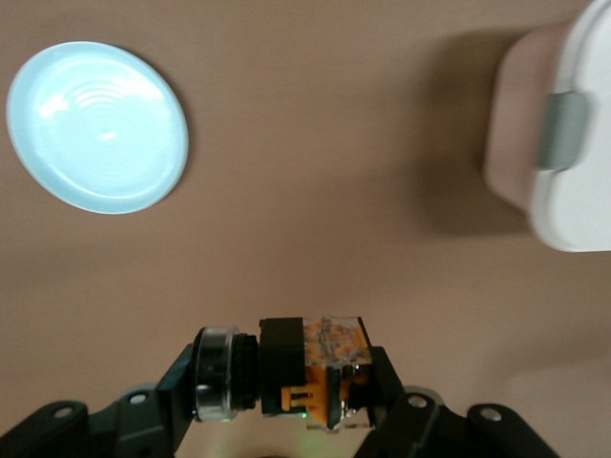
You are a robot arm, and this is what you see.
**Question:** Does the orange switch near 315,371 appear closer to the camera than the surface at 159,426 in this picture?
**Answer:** No.

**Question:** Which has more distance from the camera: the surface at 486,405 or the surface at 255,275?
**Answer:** The surface at 255,275.

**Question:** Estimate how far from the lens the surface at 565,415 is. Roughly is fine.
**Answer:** Roughly 673 mm.

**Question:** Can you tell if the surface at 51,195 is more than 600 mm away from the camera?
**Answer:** No.

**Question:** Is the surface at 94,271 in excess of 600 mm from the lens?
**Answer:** No.

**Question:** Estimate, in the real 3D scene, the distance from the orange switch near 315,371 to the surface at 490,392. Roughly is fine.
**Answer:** Roughly 638 mm.

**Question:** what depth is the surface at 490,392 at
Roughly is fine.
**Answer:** Roughly 635 mm.

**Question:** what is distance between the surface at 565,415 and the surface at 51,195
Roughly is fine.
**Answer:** Roughly 900 mm.

